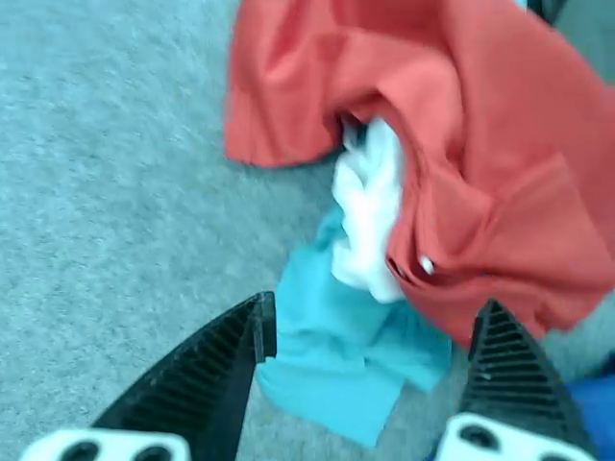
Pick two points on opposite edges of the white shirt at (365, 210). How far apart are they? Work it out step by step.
Actual size ≈ 8.7 cm
Edge pixels: (364, 139), (367, 291)
Apparent size = √((367 − 364)² + (291 − 139)²) = 152 px
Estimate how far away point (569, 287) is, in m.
0.21
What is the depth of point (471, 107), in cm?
21.2
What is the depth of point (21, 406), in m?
0.28
